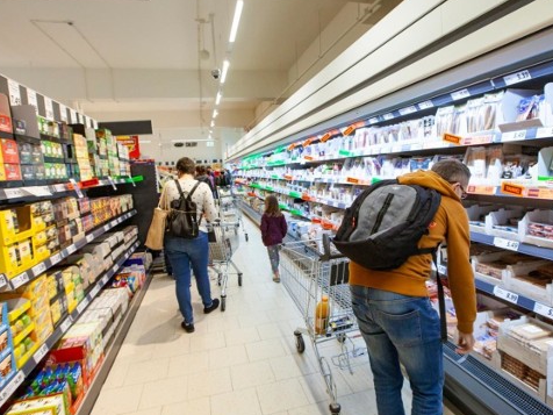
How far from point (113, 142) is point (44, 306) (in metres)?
2.59

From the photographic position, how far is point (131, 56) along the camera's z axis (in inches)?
343

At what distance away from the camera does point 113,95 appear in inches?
379

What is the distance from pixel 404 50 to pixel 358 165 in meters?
1.67

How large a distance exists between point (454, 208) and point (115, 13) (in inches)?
276

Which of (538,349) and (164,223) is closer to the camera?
(538,349)

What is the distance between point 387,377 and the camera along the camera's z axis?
1.71 m

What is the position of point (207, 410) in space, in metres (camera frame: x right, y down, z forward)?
(-0.48, 1.43, 2.47)

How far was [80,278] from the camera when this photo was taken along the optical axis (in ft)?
9.79

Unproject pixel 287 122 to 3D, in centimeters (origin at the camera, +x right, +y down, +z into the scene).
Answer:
(23, -166, 655)

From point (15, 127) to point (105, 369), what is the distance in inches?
79.2

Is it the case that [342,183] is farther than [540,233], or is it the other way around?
[342,183]

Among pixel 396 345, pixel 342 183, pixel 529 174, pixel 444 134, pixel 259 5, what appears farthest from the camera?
pixel 259 5

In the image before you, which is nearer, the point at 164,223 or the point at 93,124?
the point at 164,223

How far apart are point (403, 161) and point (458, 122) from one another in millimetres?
888

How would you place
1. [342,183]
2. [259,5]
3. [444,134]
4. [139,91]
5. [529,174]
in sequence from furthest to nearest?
[139,91] > [259,5] > [342,183] > [444,134] > [529,174]

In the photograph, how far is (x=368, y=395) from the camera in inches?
95.3

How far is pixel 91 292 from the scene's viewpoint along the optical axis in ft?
10.3

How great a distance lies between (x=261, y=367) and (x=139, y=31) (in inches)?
280

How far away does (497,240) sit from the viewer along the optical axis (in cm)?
199

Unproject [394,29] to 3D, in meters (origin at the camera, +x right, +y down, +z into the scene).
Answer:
(0.95, -1.43, 2.60)

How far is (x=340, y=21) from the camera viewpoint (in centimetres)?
601

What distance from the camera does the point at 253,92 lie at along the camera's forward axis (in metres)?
10.3
